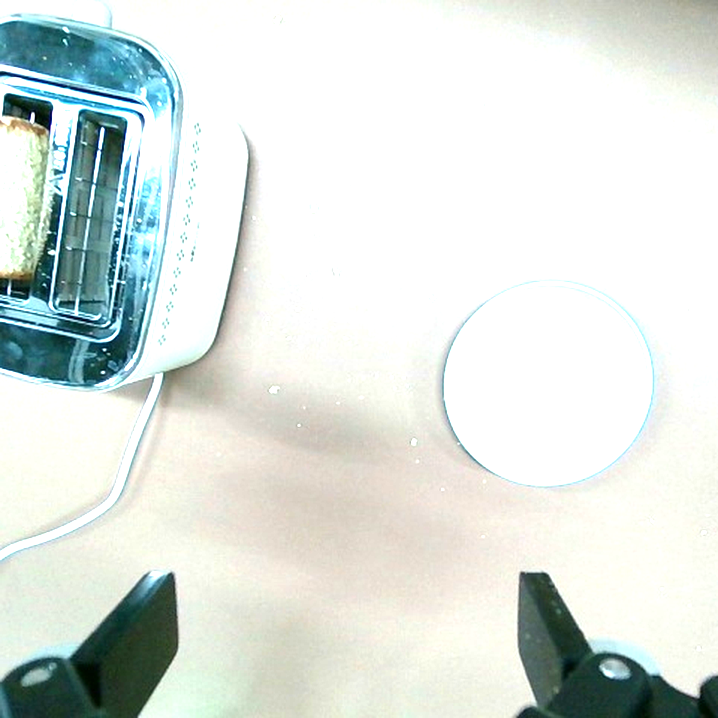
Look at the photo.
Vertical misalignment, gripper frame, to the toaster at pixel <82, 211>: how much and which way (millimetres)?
Up: 149 millimeters

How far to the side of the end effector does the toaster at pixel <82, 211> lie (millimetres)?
Left: 205 millimeters

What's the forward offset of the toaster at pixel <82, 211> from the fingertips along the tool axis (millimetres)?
258 millimeters

